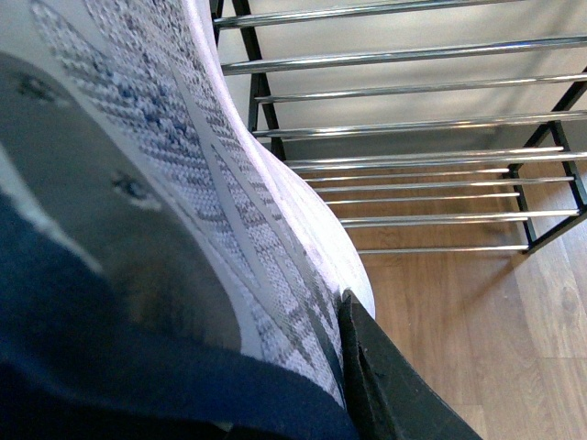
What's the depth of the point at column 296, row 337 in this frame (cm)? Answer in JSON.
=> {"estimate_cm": 7}
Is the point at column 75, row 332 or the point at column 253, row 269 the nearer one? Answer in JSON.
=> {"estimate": "point at column 75, row 332"}
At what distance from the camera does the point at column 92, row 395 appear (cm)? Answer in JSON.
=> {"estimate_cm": 5}
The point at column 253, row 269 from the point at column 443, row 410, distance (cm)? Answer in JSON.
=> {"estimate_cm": 4}
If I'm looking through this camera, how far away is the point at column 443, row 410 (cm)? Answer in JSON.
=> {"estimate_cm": 6}
